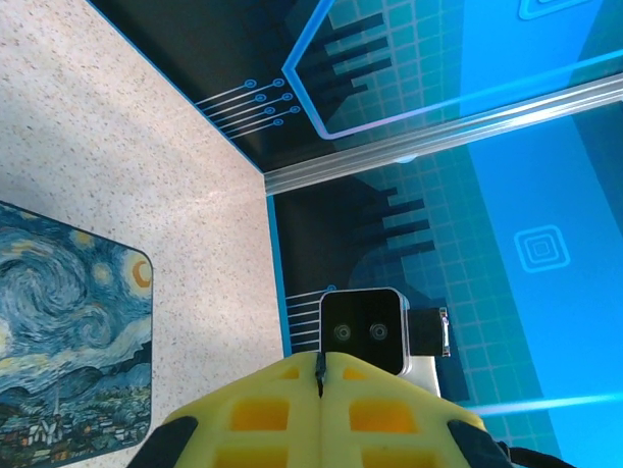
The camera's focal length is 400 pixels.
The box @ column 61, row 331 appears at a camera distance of 21.6 centimeters.
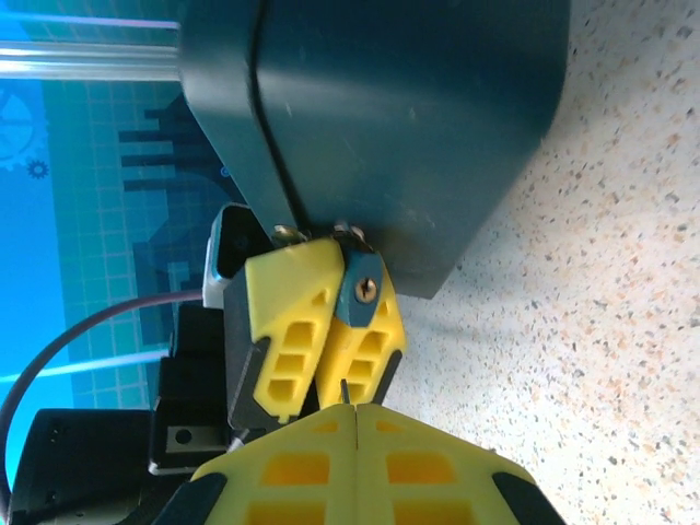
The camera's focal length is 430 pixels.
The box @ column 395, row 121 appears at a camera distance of 9.3 centimeters.
